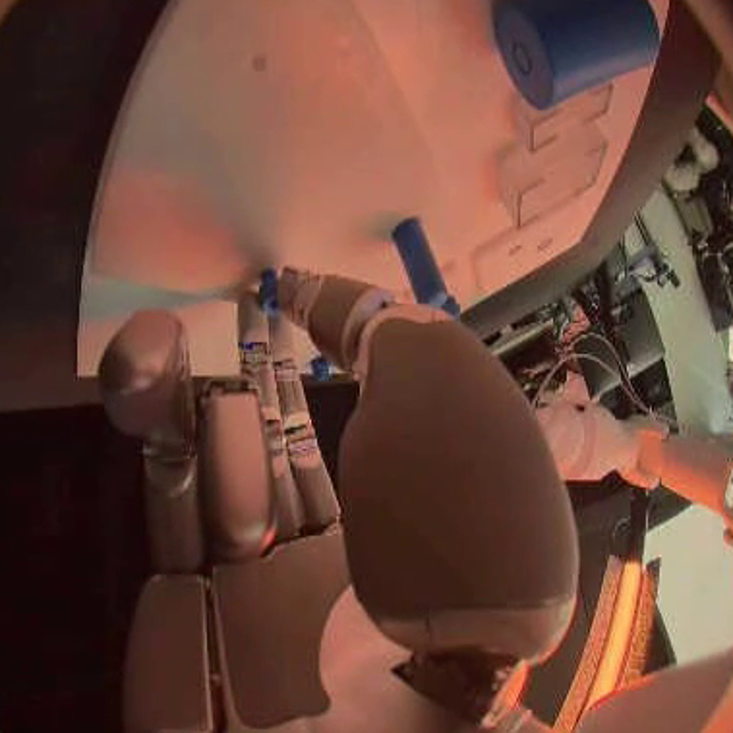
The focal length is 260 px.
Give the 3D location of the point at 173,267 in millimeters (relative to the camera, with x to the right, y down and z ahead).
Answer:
(-81, -35, 87)

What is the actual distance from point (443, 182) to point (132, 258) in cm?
14.7

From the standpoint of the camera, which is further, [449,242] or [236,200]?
[449,242]

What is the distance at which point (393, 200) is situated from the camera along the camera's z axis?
4.67 inches

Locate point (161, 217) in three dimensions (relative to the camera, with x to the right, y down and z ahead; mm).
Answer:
(-71, -43, 67)

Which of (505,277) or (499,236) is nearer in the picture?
(499,236)

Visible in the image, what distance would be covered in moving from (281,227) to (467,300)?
0.879ft

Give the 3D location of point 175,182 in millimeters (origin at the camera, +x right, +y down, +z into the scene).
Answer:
(-60, -49, 61)

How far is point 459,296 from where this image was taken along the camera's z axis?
0.28 m

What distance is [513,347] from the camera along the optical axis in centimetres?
145.7

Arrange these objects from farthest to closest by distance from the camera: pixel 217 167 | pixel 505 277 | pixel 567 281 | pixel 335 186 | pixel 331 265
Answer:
pixel 567 281 → pixel 505 277 → pixel 331 265 → pixel 335 186 → pixel 217 167

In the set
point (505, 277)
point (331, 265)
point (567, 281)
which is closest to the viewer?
point (331, 265)

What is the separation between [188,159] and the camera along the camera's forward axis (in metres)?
0.06

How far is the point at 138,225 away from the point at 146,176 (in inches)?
0.68

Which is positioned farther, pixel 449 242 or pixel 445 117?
pixel 449 242

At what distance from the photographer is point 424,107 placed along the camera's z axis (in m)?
0.08

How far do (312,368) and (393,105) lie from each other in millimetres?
226

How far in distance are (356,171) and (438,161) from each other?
0.04m

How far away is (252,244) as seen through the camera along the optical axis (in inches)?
4.01

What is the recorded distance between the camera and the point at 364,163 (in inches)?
3.68

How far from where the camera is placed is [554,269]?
0.36 metres

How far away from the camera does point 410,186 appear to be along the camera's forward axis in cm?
11.6

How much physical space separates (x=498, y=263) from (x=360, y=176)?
19.1 centimetres
